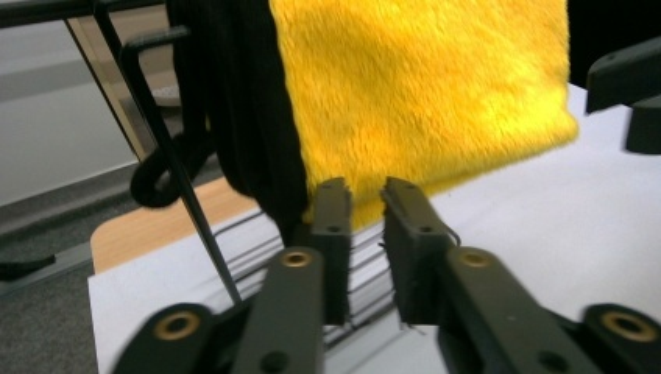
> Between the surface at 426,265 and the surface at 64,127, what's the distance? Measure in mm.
1392 millimetres
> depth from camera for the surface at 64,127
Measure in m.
1.112 metres
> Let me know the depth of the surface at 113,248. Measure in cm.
38.3 centimetres
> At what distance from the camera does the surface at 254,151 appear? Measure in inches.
4.7 inches
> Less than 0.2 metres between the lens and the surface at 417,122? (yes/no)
yes
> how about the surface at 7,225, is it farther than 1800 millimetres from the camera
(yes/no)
no
